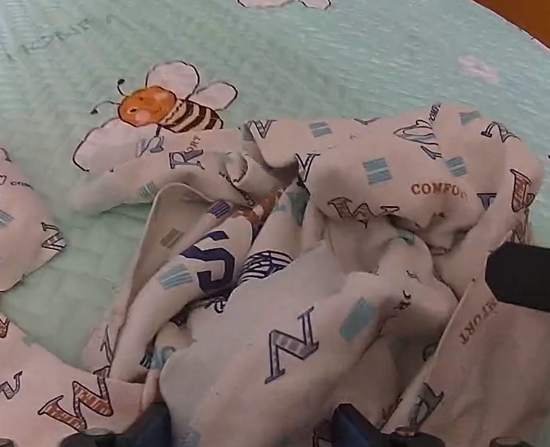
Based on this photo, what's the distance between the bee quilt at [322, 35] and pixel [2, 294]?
Approx. 386mm
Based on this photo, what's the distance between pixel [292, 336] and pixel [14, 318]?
Approx. 152mm
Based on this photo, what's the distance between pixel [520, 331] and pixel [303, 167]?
Approx. 119mm
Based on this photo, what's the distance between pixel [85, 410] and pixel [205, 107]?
Approx. 242mm
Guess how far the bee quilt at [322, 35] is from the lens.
Approx. 454mm
